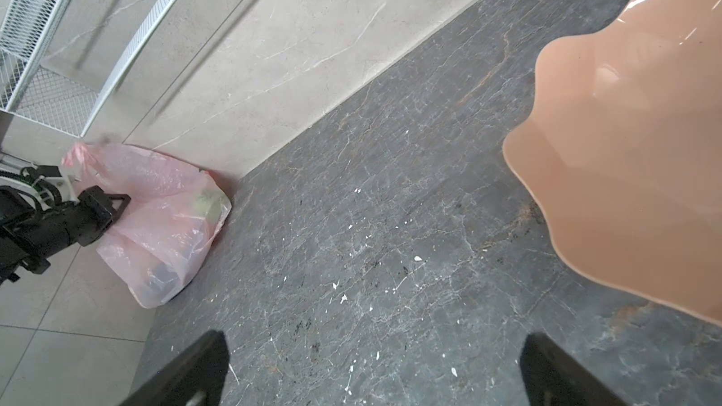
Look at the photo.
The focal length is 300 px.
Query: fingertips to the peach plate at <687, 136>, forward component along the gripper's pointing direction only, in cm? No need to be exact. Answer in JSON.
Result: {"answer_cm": 15}
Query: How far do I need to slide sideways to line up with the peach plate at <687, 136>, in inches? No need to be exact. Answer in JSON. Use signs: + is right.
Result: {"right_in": 10}
